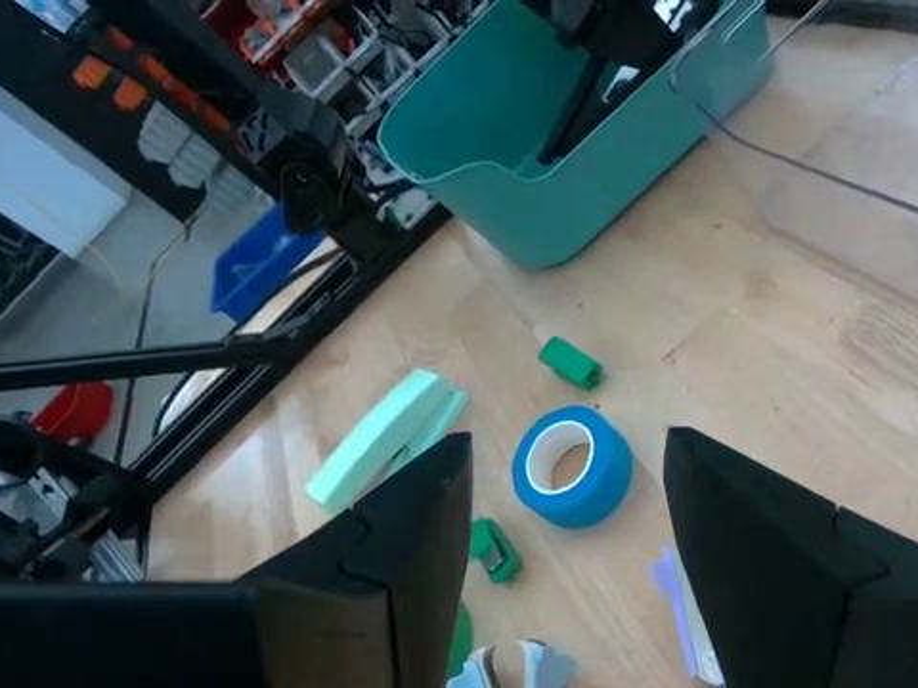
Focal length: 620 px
[request] What is the true 3D distance from the blue tape roll @ (x=574, y=505) to the mint-green plastic stapler @ (x=400, y=429)?
[reply] 5.7 inches
[request] the blue tape roll how wide
[reply] 2.5 inches
